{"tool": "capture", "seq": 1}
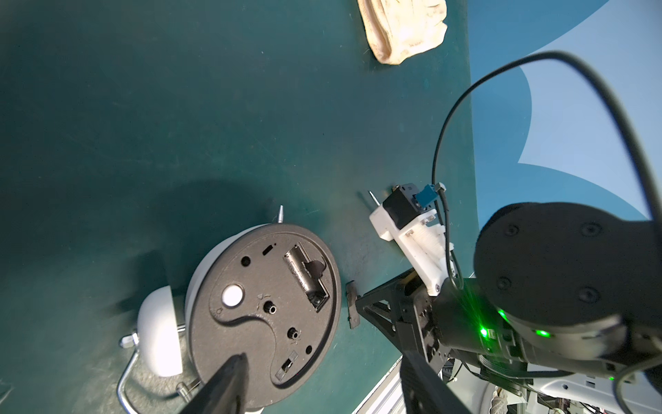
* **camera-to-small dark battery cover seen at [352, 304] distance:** 28 centimetres.
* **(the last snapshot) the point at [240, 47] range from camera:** 19 centimetres.
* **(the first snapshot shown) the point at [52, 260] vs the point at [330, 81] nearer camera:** The point at [52, 260].
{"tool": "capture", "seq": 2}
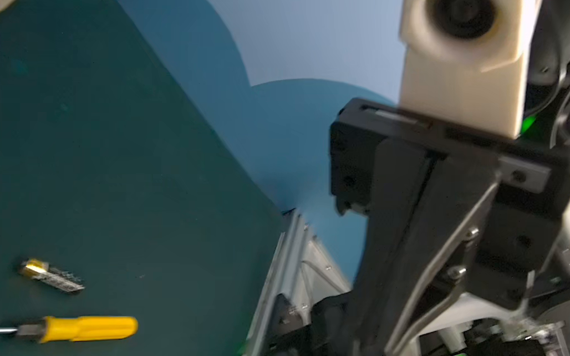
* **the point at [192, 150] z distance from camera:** 58 centimetres.
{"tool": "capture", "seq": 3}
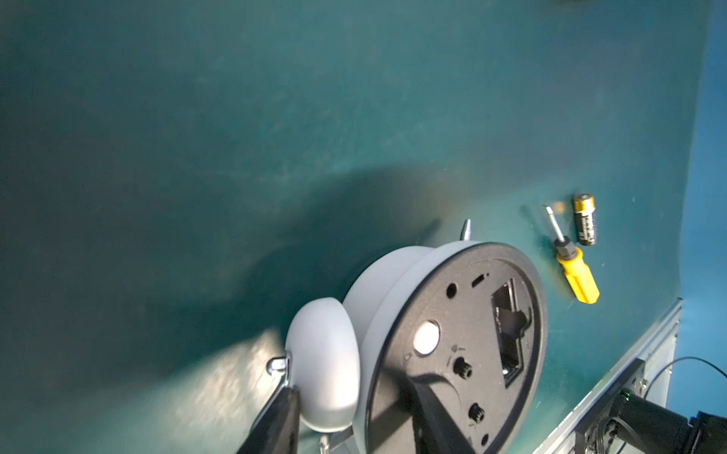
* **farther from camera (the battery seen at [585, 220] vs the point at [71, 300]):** The battery seen at [585, 220].
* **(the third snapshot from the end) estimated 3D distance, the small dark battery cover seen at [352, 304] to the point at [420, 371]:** 21 centimetres.
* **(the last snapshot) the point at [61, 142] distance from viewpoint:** 8 centimetres.
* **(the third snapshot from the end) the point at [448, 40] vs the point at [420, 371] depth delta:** 36 centimetres.
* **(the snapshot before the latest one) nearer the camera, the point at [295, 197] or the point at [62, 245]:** The point at [62, 245].
